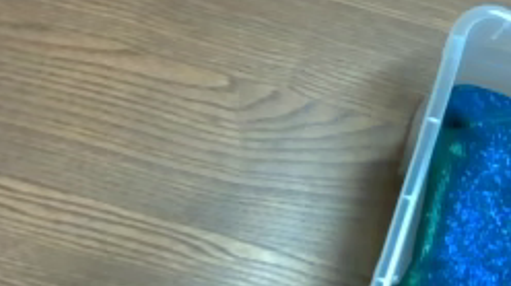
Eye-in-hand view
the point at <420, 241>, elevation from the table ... 12 centimetres
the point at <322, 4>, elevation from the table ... 0 centimetres
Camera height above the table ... 51 centimetres
